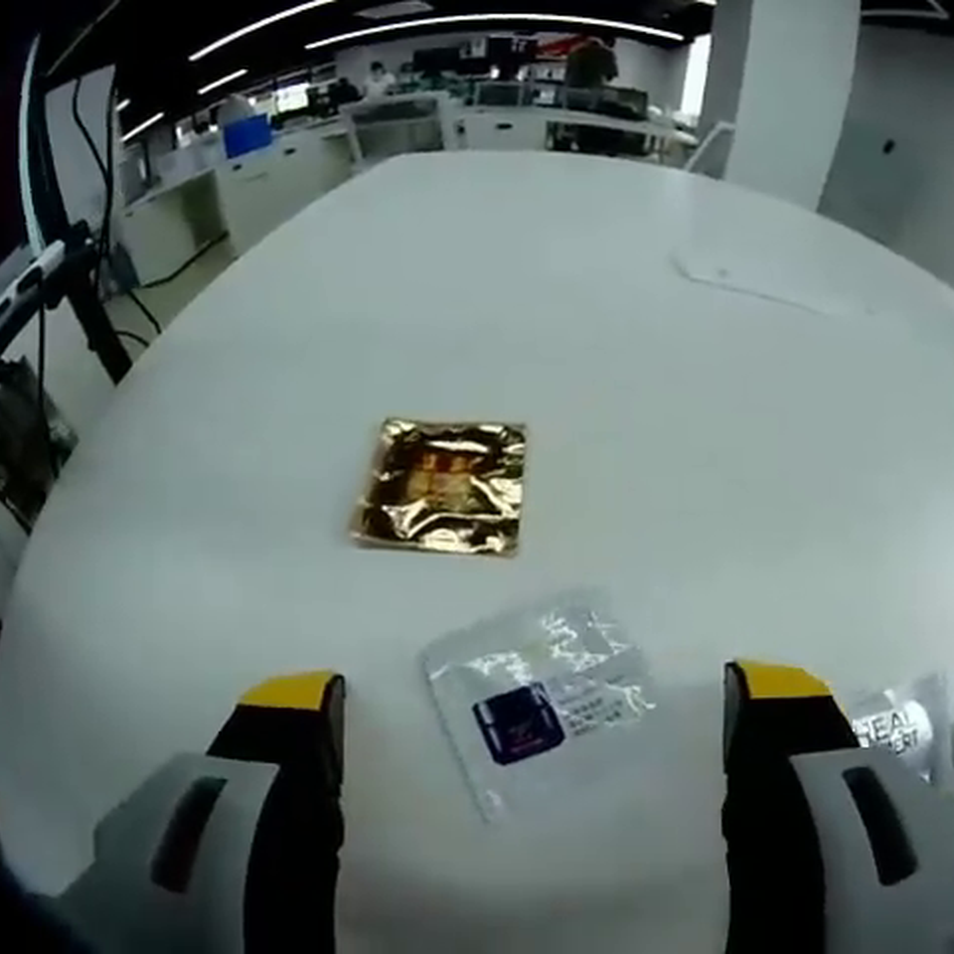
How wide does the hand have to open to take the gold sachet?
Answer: About 0.064m.
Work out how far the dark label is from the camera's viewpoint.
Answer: About 0.118m.
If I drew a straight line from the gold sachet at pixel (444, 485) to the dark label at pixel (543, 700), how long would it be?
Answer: About 0.090m.
